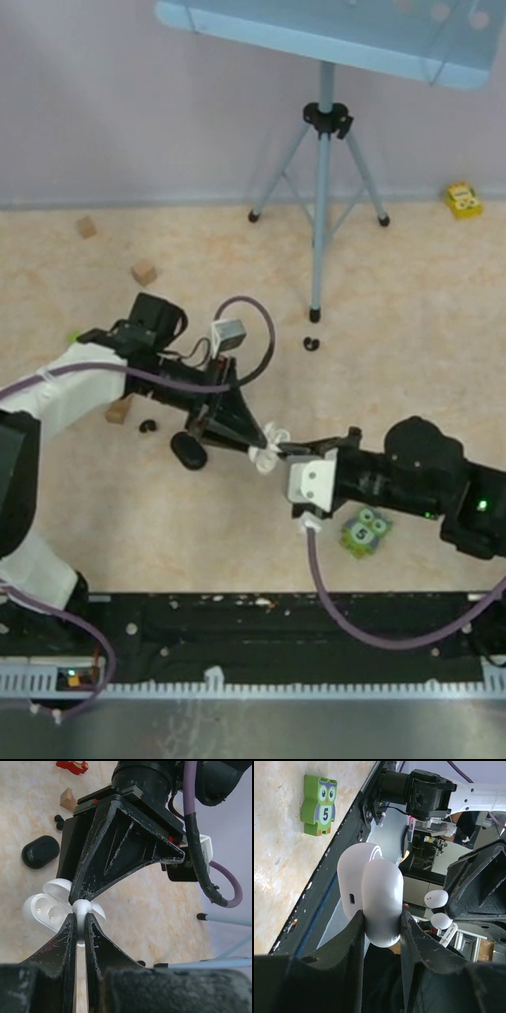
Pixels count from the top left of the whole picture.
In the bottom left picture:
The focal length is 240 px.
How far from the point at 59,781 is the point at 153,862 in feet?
1.036

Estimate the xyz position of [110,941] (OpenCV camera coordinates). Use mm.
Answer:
(-7, 23, 101)

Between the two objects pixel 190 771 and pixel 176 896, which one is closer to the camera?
pixel 190 771

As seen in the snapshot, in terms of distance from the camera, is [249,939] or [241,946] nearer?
[249,939]

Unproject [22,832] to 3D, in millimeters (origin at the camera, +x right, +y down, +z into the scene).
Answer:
(-156, -82, 342)

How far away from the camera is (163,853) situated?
229mm

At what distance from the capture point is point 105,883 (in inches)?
7.59

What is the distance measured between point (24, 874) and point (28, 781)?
0.554ft

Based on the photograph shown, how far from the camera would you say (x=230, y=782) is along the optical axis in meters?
0.256

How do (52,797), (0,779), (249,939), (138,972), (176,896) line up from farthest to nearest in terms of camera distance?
1. (176,896)
2. (249,939)
3. (52,797)
4. (0,779)
5. (138,972)

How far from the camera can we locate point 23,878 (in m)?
0.322

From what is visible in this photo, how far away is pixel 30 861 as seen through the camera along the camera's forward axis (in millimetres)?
319

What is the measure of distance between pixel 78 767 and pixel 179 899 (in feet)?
1.265

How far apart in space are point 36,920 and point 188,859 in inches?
6.86

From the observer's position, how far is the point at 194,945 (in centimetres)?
61.3

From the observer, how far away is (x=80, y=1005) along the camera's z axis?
0.331 metres

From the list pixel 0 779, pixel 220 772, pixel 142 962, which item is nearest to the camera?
pixel 220 772

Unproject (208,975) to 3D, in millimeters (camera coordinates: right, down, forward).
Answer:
(12, 13, 36)

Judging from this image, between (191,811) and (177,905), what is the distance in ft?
1.505

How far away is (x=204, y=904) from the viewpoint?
0.719 m

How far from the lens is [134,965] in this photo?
0.252 feet

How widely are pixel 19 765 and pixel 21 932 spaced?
0.278m

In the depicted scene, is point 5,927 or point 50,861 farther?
point 50,861
